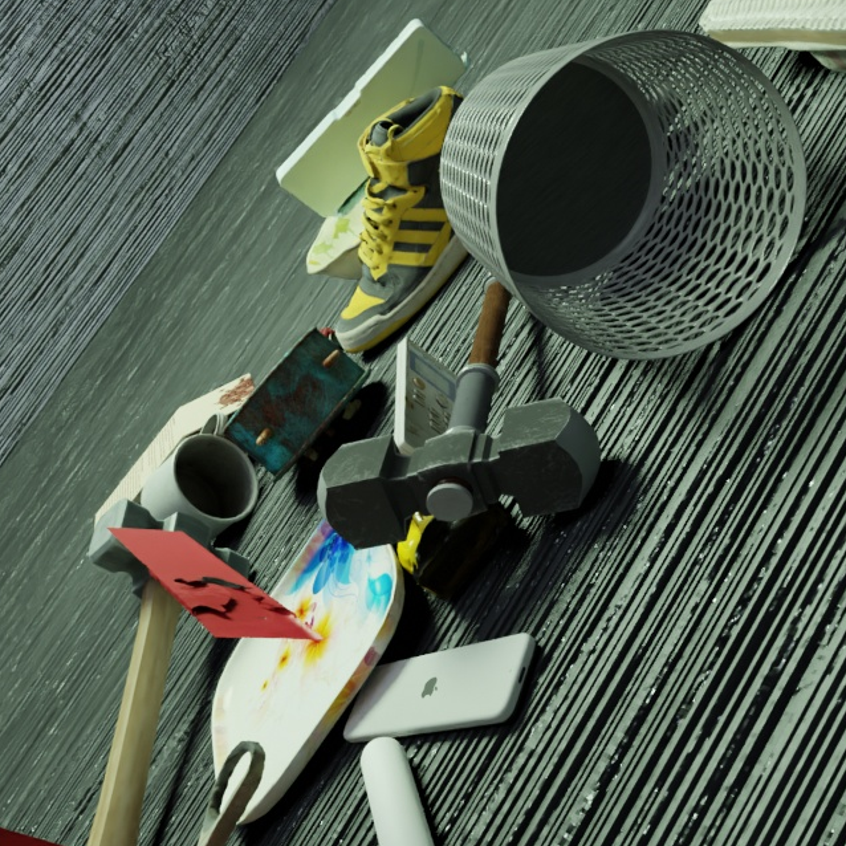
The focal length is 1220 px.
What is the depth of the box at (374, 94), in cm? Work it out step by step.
Edge pixels: (443, 42), (300, 202)
Real size ≈ 20.2 cm
Apparent size = sqrt((443 - 300)^2 + (202 - 42)^2) = 215 px
Depth = focal length * real size / apparent size = 1220 * 20.2 / 215 = 114.6 cm
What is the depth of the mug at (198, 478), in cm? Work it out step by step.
Edge pixels: (232, 441), (160, 521)
Real size ≈ 9.6 cm
Apparent size = sqrt((232 - 160)^2 + (521 - 441)^2) = 108 px
Depth = focal length * real size / apparent size = 1220 * 9.6 / 108 = 108.4 cm
